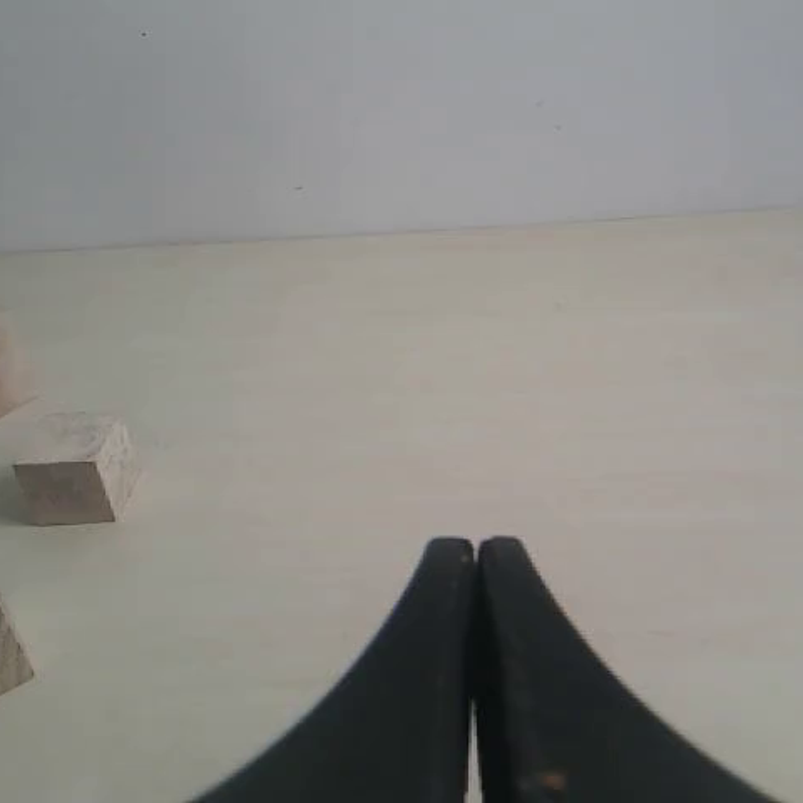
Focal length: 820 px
the smallest cube at <76, 465> lateral offset from jaws (centimeters)	left by 18.0
